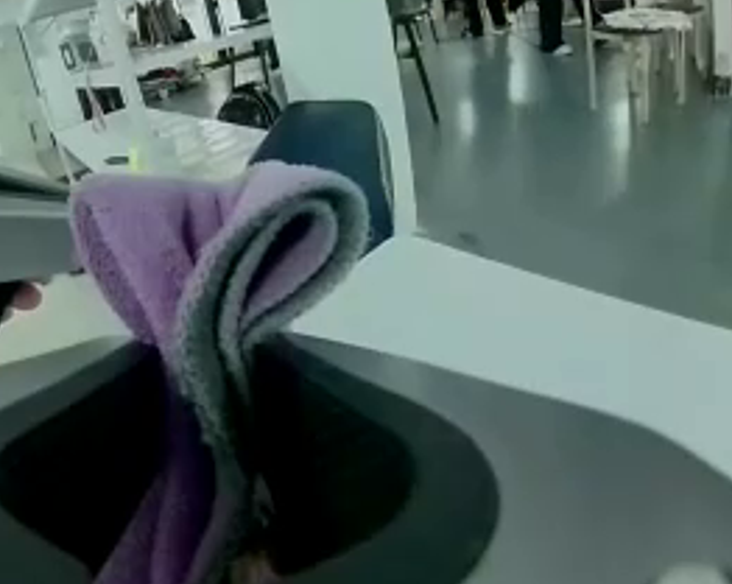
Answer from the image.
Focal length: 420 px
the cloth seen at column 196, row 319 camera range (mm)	94
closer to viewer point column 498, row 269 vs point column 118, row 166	point column 498, row 269
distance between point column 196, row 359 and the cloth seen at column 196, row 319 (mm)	9
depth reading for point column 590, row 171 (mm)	1659
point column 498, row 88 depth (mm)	2601
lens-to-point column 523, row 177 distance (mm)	1726
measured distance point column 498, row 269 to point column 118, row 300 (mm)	585
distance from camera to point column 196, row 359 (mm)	96
